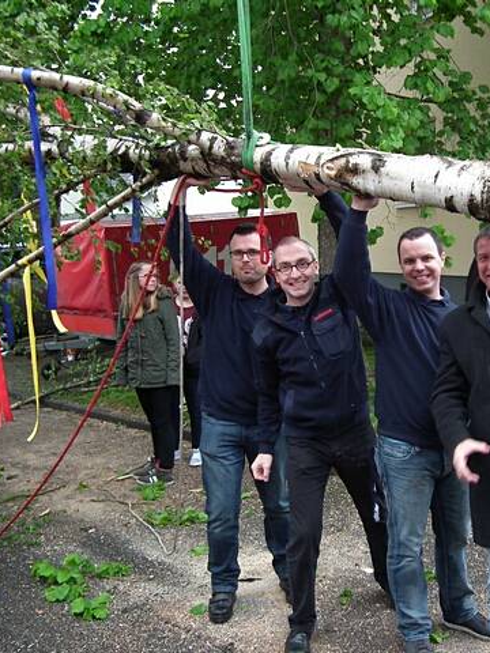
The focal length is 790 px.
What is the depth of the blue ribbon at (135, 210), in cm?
436.1
